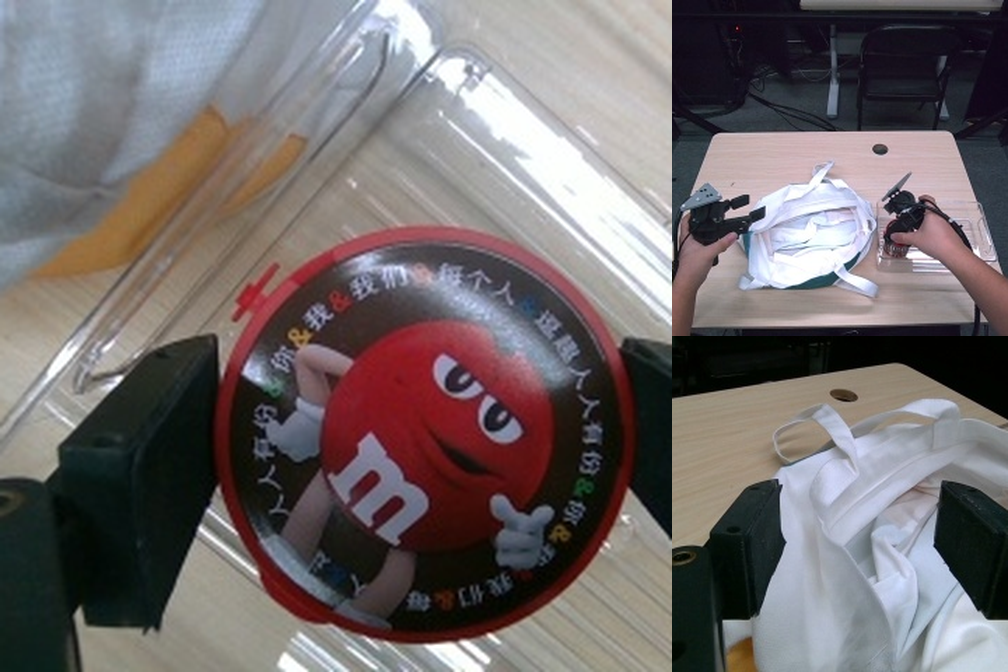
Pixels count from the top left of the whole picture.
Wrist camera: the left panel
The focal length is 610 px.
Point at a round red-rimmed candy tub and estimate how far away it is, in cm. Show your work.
Pixel: (421, 427)
Edge pixels: (216, 433), (634, 433)
Size in the image = 634 - 216 = 418 px
Physical size: about 5.4 cm
Depth = focal length * physical size / size in the image = 610 * 5.4 / 418 = 7.9 cm
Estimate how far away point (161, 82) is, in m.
0.078
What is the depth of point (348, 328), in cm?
7.7
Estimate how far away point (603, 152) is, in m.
0.169
